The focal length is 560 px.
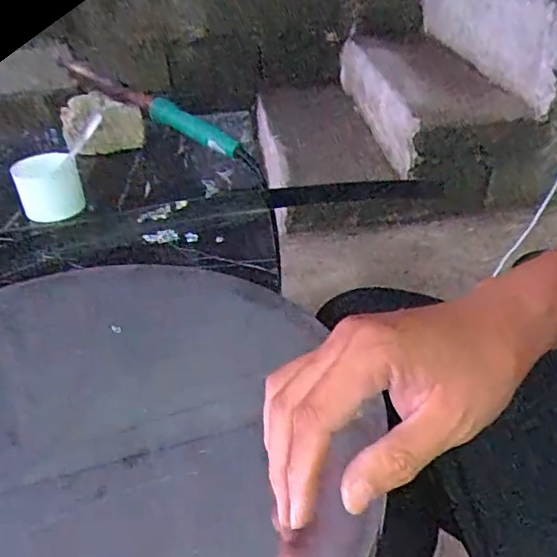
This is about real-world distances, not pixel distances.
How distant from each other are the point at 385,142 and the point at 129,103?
1.30 m

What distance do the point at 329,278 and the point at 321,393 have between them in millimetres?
1357

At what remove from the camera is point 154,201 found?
623 millimetres

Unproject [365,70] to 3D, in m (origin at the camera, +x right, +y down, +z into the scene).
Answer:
(0.321, -0.770, 2.085)

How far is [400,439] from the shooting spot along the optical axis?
254mm

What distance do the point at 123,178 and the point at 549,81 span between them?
1.35 meters

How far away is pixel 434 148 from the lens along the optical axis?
1546 millimetres

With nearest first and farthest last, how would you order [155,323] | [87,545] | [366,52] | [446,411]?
[446,411] < [87,545] < [155,323] < [366,52]

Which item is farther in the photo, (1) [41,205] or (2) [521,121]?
(2) [521,121]

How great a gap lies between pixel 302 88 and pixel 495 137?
3.081 ft

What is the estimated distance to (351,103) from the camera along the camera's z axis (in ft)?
7.75

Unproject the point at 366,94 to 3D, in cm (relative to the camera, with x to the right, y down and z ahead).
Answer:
(34.7, -72.2, 221.3)

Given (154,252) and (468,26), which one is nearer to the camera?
(154,252)

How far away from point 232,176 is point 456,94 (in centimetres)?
153.2

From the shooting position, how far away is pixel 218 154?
690 mm

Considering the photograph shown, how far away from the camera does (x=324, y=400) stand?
0.26 metres

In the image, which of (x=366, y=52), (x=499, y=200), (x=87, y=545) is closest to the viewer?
(x=87, y=545)

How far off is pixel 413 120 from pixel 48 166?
1.32 metres

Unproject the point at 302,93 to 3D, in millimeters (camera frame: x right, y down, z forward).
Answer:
(99, -747, 2271)

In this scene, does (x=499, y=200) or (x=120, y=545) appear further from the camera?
(x=499, y=200)

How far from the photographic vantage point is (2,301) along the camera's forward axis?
47.8 centimetres

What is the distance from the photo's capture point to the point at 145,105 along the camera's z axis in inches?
28.42

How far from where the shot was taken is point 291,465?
10.21 inches
